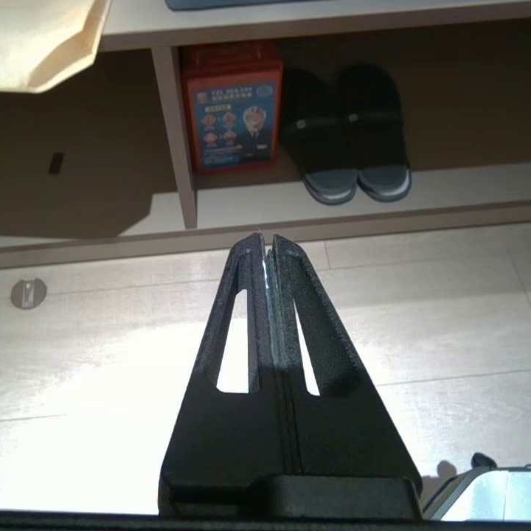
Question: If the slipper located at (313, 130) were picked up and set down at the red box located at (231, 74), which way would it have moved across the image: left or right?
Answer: left

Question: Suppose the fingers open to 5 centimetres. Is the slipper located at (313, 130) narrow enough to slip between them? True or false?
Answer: false

